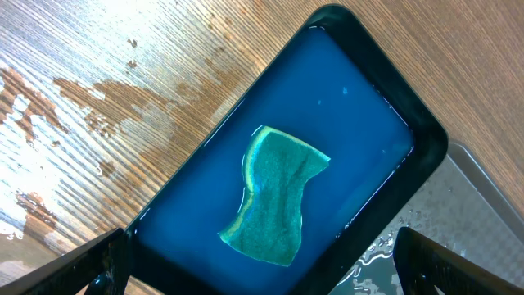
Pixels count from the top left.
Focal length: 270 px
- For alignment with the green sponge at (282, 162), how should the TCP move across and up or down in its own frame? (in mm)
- Right: 18 mm / down: 39 mm
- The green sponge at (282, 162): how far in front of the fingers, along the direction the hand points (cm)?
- Approximately 12.8 cm
